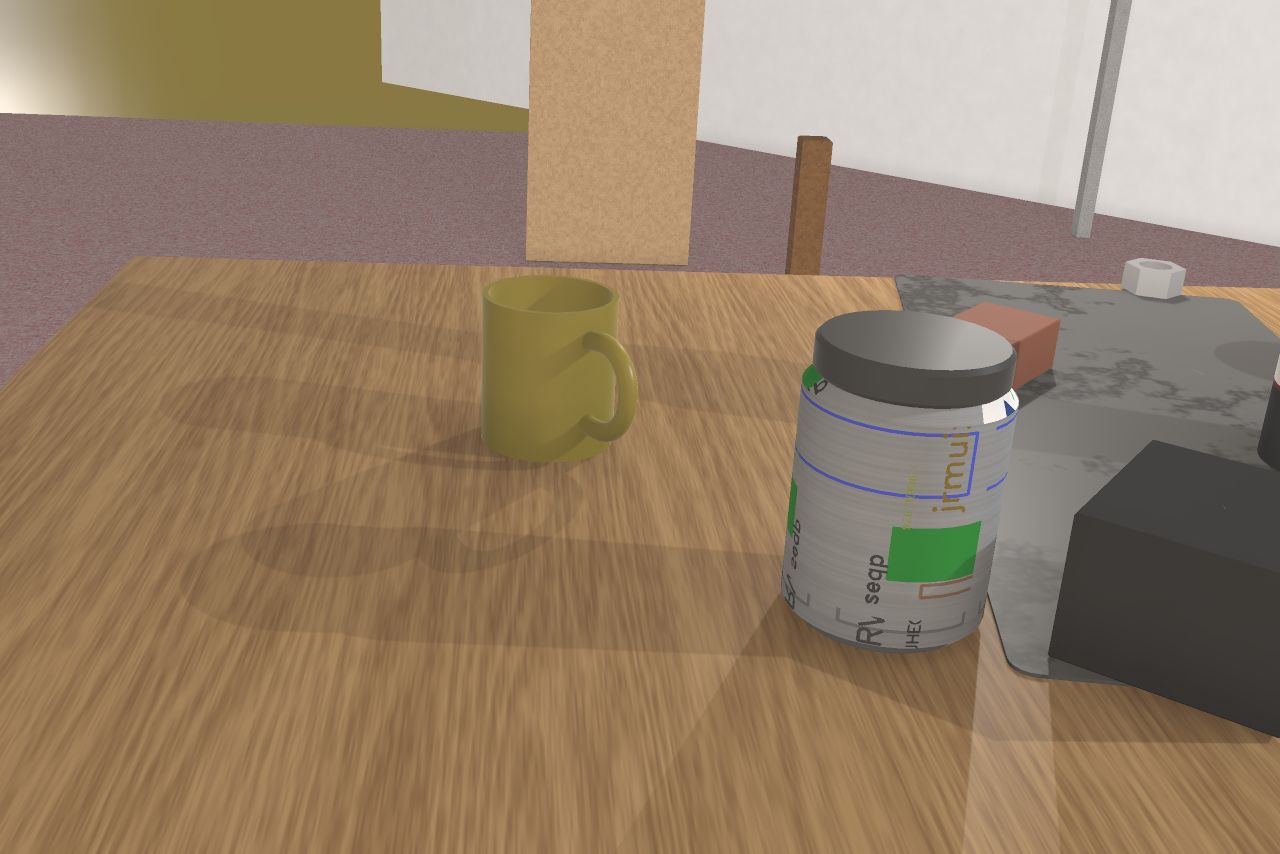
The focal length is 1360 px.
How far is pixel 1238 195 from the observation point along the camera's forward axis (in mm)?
4047

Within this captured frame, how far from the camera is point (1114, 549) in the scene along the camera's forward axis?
0.503 meters

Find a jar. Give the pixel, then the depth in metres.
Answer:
(898,479), 0.498 metres

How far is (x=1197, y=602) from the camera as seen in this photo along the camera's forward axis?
49.0cm

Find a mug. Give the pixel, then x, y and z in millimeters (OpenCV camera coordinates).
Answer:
(553, 369), at (-43, -28, 668)

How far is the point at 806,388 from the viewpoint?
520 millimetres

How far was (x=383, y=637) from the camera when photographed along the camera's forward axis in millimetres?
523

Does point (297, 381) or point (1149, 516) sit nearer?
point (1149, 516)

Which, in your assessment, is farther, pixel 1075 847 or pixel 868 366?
pixel 868 366

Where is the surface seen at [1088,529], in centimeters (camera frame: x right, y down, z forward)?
(16.8, 3.8, 50.7)

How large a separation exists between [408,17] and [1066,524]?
18.795 ft

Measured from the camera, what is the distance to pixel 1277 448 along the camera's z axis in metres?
0.722

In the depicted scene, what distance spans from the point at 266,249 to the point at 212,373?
274.6 cm

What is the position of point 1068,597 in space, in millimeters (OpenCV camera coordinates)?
(164, 65, 520)

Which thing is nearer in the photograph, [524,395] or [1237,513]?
[1237,513]

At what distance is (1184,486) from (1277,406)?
22.4 cm

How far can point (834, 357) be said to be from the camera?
0.504 m

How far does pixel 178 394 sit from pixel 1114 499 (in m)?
0.493

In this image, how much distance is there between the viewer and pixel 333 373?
790mm
